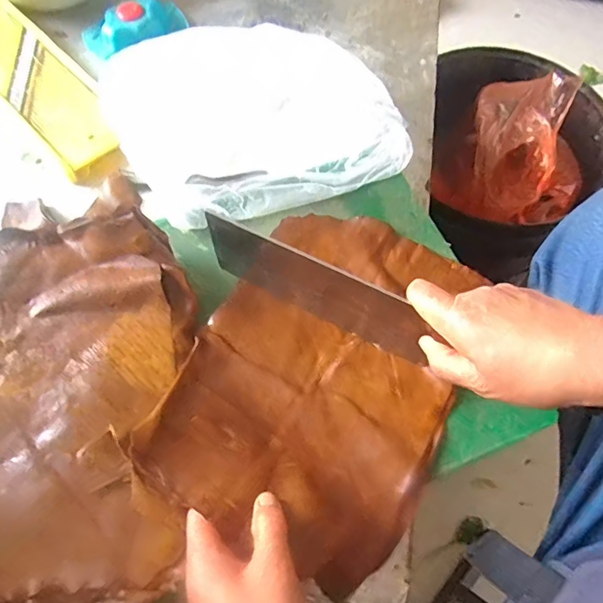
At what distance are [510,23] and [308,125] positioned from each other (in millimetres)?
1114

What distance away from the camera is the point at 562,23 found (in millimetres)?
1308

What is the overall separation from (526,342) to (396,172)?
276mm

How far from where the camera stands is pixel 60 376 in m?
0.42

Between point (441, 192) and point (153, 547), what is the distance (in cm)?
63.6

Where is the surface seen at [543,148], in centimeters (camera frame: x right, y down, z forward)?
(30.1, -19.0, 62.0)

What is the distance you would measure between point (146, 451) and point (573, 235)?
0.43 m

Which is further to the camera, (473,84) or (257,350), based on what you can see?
(473,84)

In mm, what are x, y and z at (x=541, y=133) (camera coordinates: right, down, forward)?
(295, -206, 613)

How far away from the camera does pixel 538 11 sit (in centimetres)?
130.9

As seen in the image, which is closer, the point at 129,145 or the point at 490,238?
the point at 129,145

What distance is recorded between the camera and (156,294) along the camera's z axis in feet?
1.45

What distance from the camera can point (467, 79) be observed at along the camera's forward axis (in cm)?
75.7

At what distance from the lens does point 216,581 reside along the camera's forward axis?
0.30 meters

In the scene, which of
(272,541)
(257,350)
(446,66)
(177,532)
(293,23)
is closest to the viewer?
(272,541)

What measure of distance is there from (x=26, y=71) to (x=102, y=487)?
50.0 centimetres

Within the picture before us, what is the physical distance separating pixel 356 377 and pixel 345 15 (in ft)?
1.60

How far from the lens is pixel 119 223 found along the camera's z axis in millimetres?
449

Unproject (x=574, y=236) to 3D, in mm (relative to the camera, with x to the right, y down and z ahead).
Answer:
(261, -62, 478)

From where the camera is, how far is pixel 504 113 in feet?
2.02

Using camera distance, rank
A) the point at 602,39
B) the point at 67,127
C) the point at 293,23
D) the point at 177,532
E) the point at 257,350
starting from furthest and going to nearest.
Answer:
the point at 602,39, the point at 293,23, the point at 67,127, the point at 257,350, the point at 177,532

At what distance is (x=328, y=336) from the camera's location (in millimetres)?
441

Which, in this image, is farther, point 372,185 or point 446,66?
point 446,66
